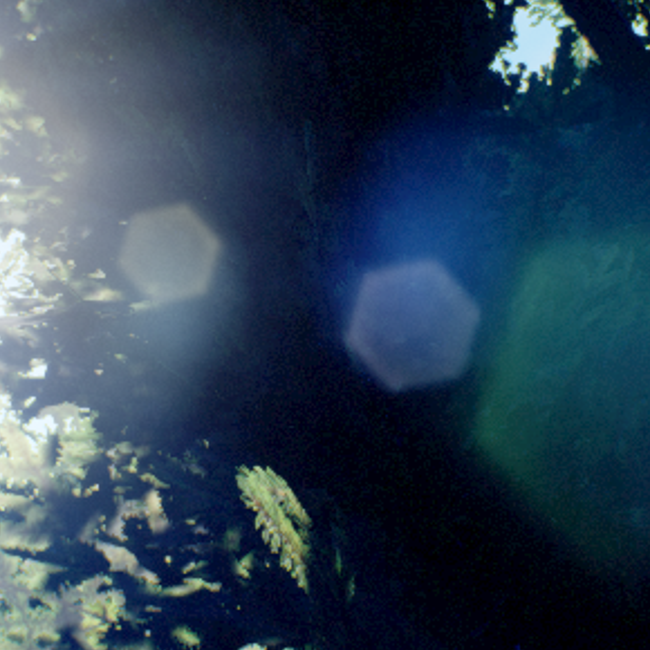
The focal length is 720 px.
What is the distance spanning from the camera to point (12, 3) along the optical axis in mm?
10086

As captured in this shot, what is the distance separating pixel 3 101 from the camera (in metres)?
6.97

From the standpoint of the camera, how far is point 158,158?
6.07 meters

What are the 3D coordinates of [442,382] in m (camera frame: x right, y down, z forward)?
(0.85, 0.40, 5.41)

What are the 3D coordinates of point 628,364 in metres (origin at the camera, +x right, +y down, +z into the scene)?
(1.57, 0.19, 3.89)

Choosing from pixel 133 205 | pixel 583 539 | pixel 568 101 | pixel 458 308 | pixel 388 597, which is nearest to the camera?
pixel 583 539

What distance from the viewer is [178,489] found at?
6977 mm

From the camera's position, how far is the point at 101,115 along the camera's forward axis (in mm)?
6151

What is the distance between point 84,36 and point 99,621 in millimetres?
5280

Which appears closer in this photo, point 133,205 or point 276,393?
point 276,393

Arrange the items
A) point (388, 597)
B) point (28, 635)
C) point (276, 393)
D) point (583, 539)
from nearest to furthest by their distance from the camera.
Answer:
point (583, 539) < point (388, 597) < point (28, 635) < point (276, 393)

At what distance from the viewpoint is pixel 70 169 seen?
19.9 feet

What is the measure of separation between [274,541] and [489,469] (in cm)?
261

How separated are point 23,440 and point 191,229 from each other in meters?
2.41

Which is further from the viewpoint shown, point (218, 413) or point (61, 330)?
point (218, 413)

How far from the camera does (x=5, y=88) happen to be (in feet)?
22.2

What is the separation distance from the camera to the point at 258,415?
21.7ft

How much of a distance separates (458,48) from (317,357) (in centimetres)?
287

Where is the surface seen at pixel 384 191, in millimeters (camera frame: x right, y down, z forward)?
(541, -1283, 6801)

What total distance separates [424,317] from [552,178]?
6.35ft

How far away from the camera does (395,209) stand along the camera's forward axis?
6881mm

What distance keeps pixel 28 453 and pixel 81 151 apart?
9.92ft

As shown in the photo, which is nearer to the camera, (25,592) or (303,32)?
(25,592)
